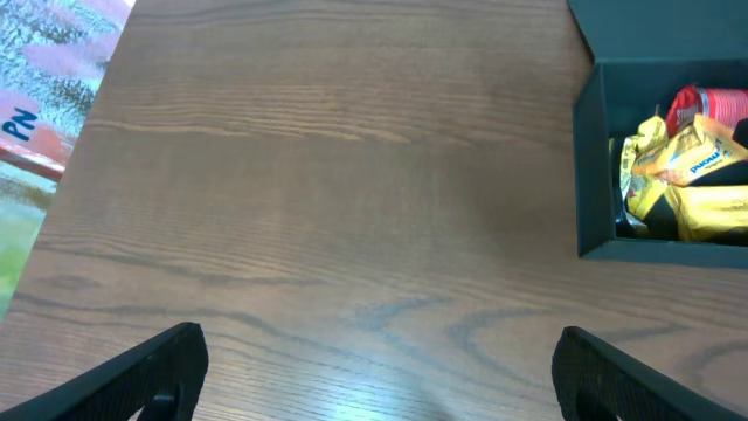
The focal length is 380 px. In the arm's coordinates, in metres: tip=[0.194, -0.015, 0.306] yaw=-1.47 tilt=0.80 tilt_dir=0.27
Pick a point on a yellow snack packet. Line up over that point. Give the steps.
Yellow snack packet: pixel (703, 150)
Spot straight below the gripper: (427, 341)
Gap right in the image ≈ 0.246 m
Gap up in the image ≈ 0.159 m
Image right, in the arm's axes = (cos(yaw), sin(yaw)) = (cos(-1.47), sin(-1.47)) = (0.101, -0.995)
Image up, in the arm's axes = (-sin(yaw), cos(yaw)) = (0.995, 0.101)
Move = gap right × image right + gap up × image up = 0.246 × (0.101, -0.995) + 0.159 × (0.995, 0.101) = (0.183, -0.229) m
New position = tip + move = (0.194, -0.015) + (0.183, -0.229) = (0.377, -0.244) m
Distance to move = √(0.183² + (-0.229)²) = 0.293 m
Lined up already (within 0.02 m)? 0.293 ≥ 0.02, so no
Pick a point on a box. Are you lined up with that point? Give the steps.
Box: pixel (669, 45)
Spot straight below the gripper: (427, 341)
Gap right in the image ≈ 0.249 m
Gap up in the image ≈ 0.279 m
Image right, in the arm's axes = (cos(yaw), sin(yaw)) = (cos(-1.47), sin(-1.47)) = (0.101, -0.995)
Image up, in the arm's axes = (-sin(yaw), cos(yaw)) = (0.995, 0.101)
Move = gap right × image right + gap up × image up = 0.249 × (0.101, -0.995) + 0.279 × (0.995, 0.101) = (0.303, -0.220) m
New position = tip + move = (0.194, -0.015) + (0.303, -0.220) = (0.497, -0.235) m
Distance to move = √(0.303² + (-0.220)²) = 0.374 m
Lined up (within 0.02 m)? 0.374 ≥ 0.02, so no
